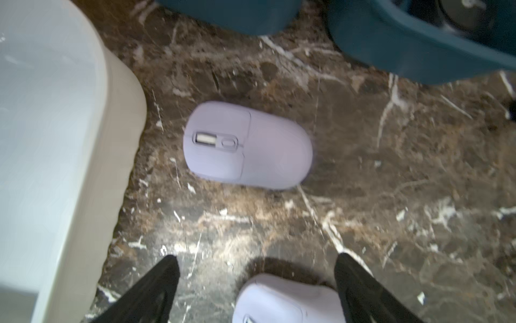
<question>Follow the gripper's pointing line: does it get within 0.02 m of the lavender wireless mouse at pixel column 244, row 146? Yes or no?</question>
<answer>no</answer>
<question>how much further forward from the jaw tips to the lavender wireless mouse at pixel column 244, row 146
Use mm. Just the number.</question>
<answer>59</answer>
